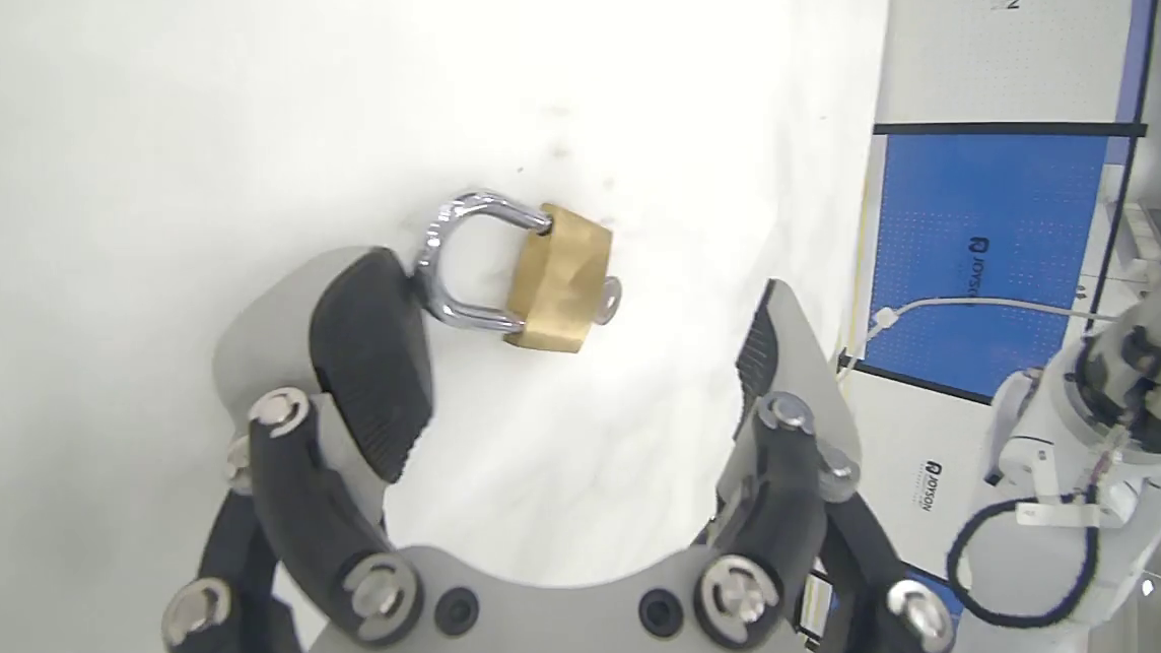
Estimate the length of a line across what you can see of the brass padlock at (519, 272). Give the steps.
Physical span ≈ 4.1 cm
Endpoints: (501, 333), (539, 209)
Span in the image = √((539 - 501)² + (333 - 209)²) = 130 px
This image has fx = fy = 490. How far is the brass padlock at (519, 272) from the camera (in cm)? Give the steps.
Distance from the camera = focal length · physical span / span in the image = 490 · 4.1 / 130 = 15.5 cm
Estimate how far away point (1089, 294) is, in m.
2.02
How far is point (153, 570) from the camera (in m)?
0.10
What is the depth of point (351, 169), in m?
0.12
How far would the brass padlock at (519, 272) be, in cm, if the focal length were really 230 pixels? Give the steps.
Distance from the camera = focal length · physical span / span in the image = 230 · 4.1 / 130 = 7.3 cm
